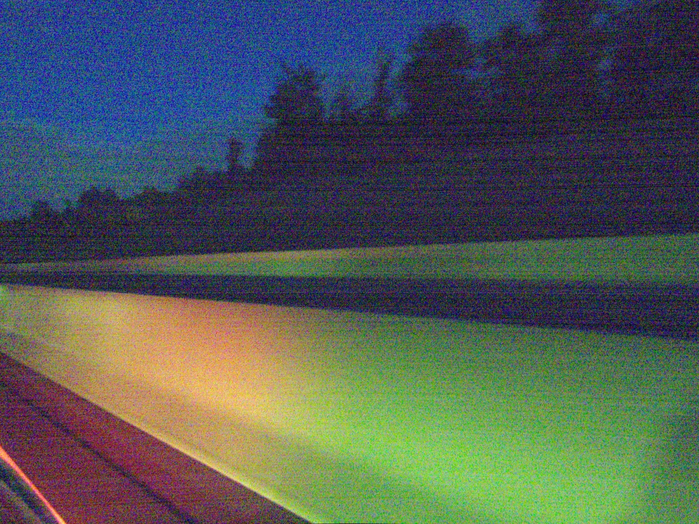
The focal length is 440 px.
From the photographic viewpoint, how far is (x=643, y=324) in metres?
2.66

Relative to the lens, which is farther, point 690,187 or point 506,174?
point 506,174

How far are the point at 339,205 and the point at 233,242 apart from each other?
12.8 meters

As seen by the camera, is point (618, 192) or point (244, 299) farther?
point (618, 192)

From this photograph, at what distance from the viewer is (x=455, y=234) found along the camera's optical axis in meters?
28.7

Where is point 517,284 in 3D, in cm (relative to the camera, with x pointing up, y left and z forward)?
(-19, -145, 375)

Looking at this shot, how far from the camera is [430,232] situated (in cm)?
3050

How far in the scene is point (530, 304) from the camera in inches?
136

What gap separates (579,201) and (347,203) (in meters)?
21.9

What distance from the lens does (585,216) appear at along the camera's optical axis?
24.2 meters

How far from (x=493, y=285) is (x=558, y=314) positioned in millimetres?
675

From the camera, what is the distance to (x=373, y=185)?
43.5m

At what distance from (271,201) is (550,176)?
34.3m

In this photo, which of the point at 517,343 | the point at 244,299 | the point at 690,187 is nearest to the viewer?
the point at 517,343

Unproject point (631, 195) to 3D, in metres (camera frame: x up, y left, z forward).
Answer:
(3.56, -15.62, 23.93)

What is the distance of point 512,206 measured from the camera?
2882 cm

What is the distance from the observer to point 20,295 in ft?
26.0

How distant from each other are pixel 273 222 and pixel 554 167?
28.3 m

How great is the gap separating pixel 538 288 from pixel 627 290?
618mm

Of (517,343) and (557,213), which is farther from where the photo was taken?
(557,213)

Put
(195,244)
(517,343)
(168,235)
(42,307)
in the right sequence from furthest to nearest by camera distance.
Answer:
(168,235) → (195,244) → (42,307) → (517,343)

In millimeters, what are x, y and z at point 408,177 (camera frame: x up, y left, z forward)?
(7889, -5609, 41488)

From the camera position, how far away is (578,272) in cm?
340
